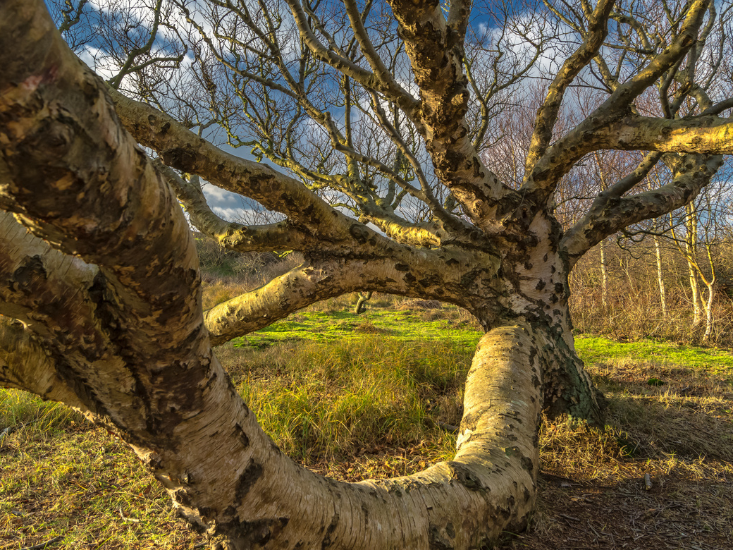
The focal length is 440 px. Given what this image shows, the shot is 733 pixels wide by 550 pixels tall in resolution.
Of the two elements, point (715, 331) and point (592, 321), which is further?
point (592, 321)

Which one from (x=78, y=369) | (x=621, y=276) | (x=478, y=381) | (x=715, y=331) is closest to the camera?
(x=78, y=369)

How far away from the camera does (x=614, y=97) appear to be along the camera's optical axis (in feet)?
10.1

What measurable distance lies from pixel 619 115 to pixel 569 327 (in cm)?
161

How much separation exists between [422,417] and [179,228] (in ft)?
9.97

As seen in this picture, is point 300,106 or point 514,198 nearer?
point 514,198

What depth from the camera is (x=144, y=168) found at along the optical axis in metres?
0.88

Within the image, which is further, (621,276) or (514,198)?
(621,276)

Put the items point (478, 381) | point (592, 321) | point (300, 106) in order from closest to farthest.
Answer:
point (478, 381), point (300, 106), point (592, 321)

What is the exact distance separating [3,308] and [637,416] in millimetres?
3989

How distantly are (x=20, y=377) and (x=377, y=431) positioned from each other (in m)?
2.60

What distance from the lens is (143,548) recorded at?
6.88 feet

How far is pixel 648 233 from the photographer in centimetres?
390

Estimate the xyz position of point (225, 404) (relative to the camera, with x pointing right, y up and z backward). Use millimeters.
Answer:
(-483, -435, -1492)

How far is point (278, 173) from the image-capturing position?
248 cm

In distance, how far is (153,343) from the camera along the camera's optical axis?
1.20 metres

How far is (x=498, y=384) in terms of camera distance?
283 cm

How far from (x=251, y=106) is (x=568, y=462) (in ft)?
15.0

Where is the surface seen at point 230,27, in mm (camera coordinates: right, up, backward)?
(-1553, 2821, -4720)

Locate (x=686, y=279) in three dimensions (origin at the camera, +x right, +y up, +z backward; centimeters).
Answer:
(867, -7, -1250)

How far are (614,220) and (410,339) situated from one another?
375 centimetres

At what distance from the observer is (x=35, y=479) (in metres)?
2.71

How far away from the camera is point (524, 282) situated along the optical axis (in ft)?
11.4
